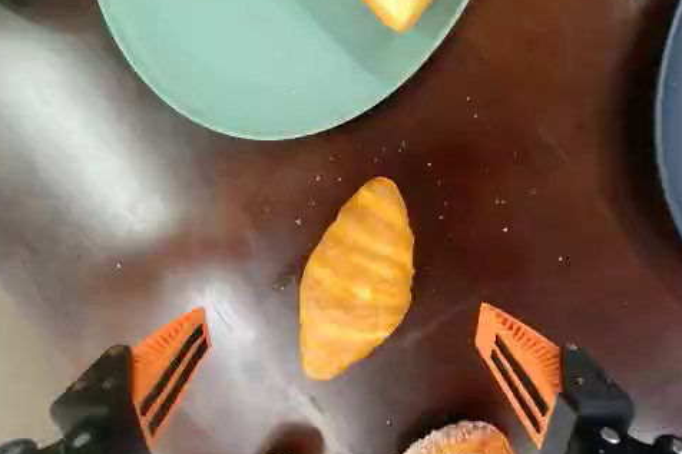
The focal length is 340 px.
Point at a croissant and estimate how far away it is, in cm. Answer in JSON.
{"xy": [356, 282], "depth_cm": 19.5}
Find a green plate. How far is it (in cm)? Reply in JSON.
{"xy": [248, 32], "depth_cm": 21.4}
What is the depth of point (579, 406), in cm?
10.5
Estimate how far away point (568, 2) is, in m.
0.172
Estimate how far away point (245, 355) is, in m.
0.286
